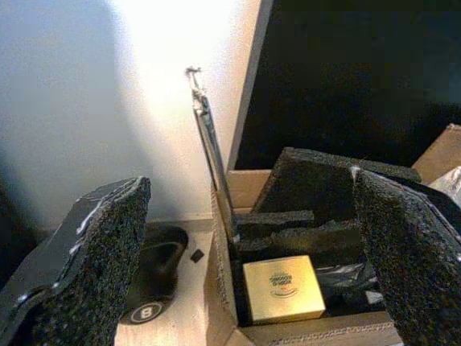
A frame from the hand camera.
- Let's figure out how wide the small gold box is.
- Roughly 9.5 cm.
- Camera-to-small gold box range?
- Roughly 42.2 cm.
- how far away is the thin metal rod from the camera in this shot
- Roughly 38.1 cm.
